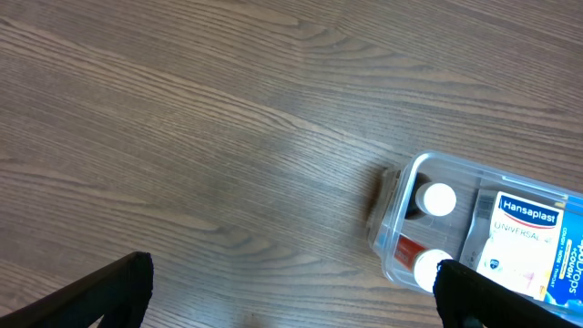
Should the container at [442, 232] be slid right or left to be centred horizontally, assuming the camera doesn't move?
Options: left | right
left

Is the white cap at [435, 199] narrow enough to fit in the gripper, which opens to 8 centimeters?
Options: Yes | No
Yes

